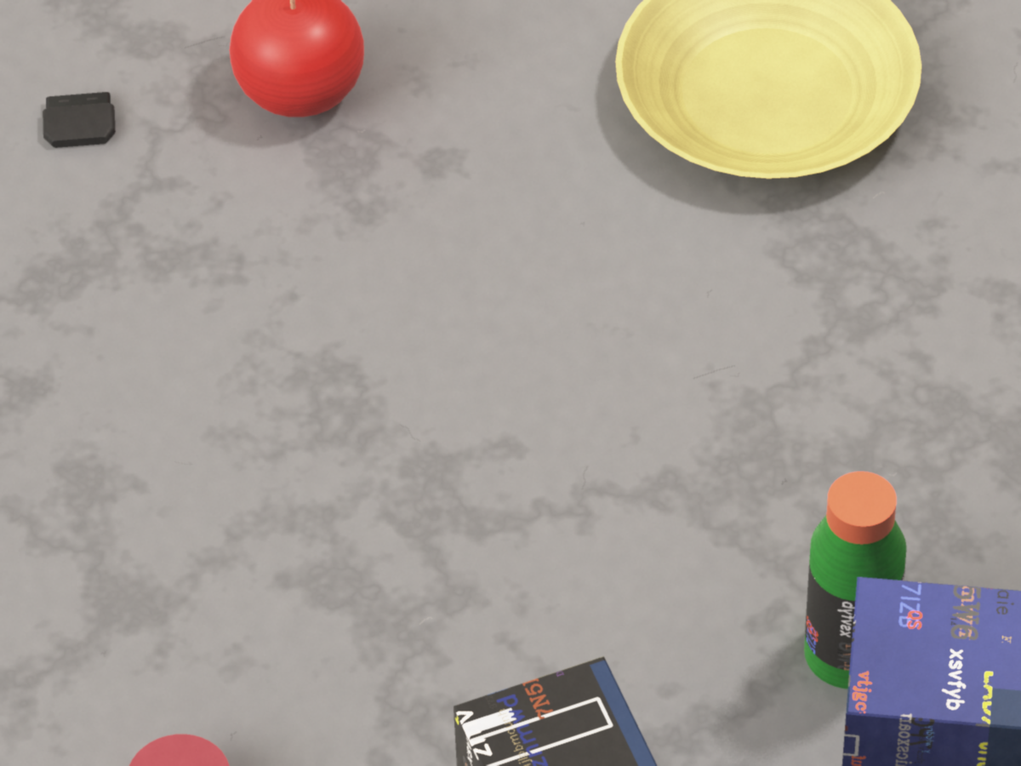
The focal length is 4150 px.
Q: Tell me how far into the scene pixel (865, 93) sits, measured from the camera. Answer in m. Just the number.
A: 2.11
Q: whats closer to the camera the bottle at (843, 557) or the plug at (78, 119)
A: bottle
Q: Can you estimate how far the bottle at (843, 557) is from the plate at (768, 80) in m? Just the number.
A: 0.38
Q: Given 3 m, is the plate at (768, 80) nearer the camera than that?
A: Yes
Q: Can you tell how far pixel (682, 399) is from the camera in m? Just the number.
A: 2.00
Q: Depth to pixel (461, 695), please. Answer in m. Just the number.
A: 1.89
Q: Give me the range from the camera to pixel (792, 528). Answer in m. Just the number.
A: 1.95
